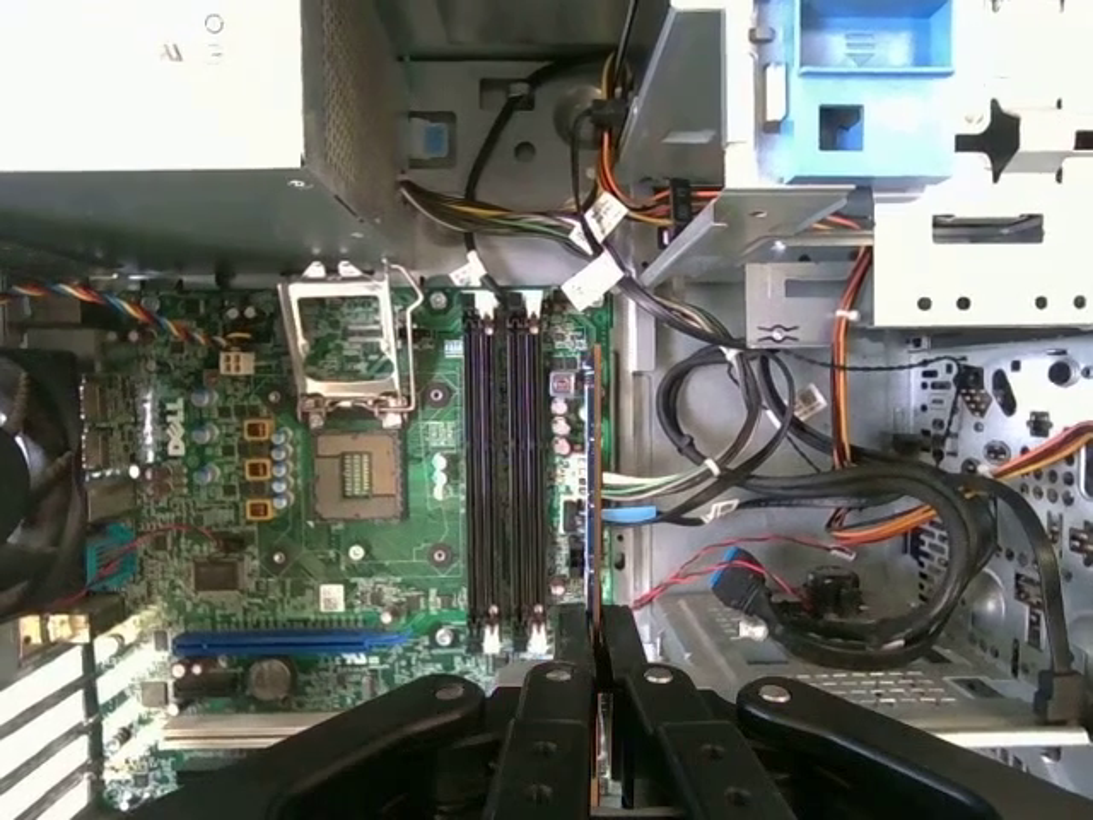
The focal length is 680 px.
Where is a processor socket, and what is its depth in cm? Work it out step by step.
Position in the image: (350, 463)
Edge pixels: (315, 476), (402, 476)
Span in pixels = 402 - 315 = 87 px
Real span ≈ 4.0 cm
Distance = focal length × real span / span in pixels = 680 × 4.0 / 87 = 31.3 cm
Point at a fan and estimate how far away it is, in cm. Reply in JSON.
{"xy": [26, 480], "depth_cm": 23.4}
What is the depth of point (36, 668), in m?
0.284
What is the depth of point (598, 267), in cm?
28.3
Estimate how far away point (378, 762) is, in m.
0.090
